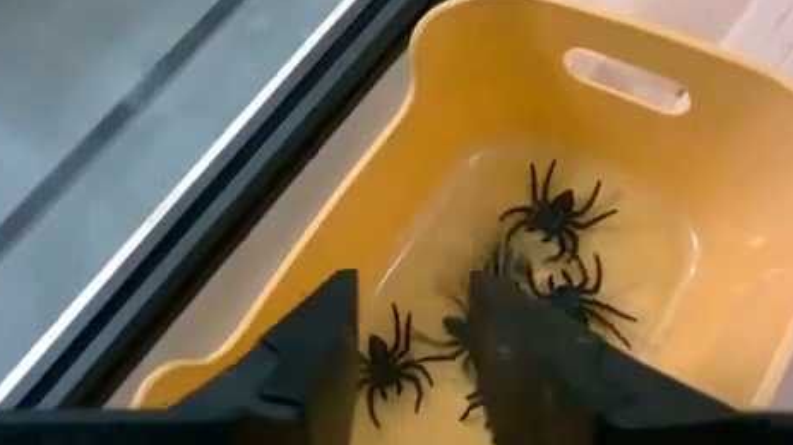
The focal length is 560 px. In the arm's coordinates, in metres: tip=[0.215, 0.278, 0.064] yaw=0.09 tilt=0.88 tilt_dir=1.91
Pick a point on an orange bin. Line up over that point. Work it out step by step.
Orange bin: pixel (727, 170)
Where the gripper would land: (461, 359)
Gap right in the picture ~ 0.072 m
Gap up in the picture ~ 0.036 m
Picture right, in the arm's axes = (cos(yaw), sin(yaw)) = (cos(0.09), sin(0.09)) = (0.996, 0.090)
Picture up, in the arm's axes = (-sin(yaw), cos(yaw)) = (-0.090, 0.996)
Move = gap right * picture right + gap up * picture up = 0.072 * (0.996, 0.090) + 0.036 * (-0.090, 0.996) = (0.068, 0.042) m
Target = tip + move = (0.215, 0.278) + (0.068, 0.042) = (0.283, 0.320) m
Distance to move = sqrt(0.068**2 + 0.042**2) = 0.080 m
Lined up to begin with (within 0.02 m)? 0.080 >= 0.02, so no
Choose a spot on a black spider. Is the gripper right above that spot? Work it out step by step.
Black spider: pixel (387, 367)
Where the gripper would land: (461, 359)
Gap right in the picture ~ -0.022 m
Gap up in the picture ~ -0.001 m
Picture right, in the arm's axes = (cos(yaw), sin(yaw)) = (cos(0.09), sin(0.09)) = (0.996, 0.090)
Picture up, in the arm's axes = (-sin(yaw), cos(yaw)) = (-0.090, 0.996)
Move = gap right * picture right + gap up * picture up = -0.022 * (0.996, 0.090) + (-0.001) * (-0.090, 0.996) = (-0.022, -0.003) m
Target = tip + move = (0.215, 0.278) + (-0.022, -0.003) = (0.193, 0.275) m
Distance to move = sqrt((-0.022)**2 + (-0.003)**2) = 0.022 m
Lined up (within 0.02 m)? 0.022 >= 0.02, so no
